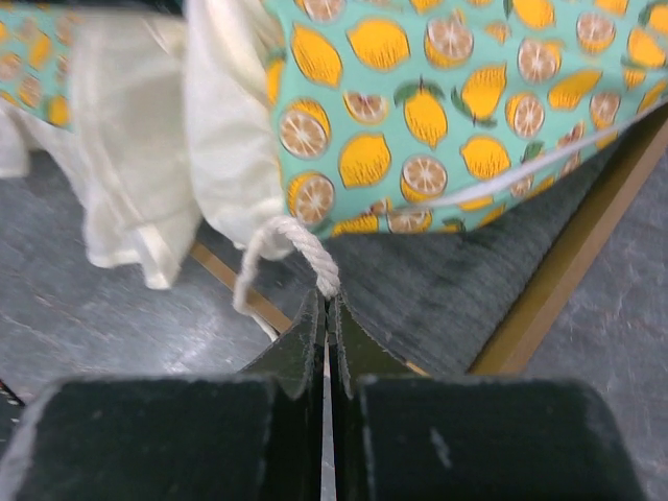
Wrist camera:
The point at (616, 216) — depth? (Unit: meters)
The depth is 0.241 meters.
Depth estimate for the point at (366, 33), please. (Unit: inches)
Roughly 6.3 inches.
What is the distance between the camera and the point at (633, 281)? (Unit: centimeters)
Approximately 34.4 centimeters.
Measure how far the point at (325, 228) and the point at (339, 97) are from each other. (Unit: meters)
About 0.052 meters.
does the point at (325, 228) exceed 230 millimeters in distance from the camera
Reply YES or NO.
NO
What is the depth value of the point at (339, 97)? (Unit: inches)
It's about 6.2 inches away.
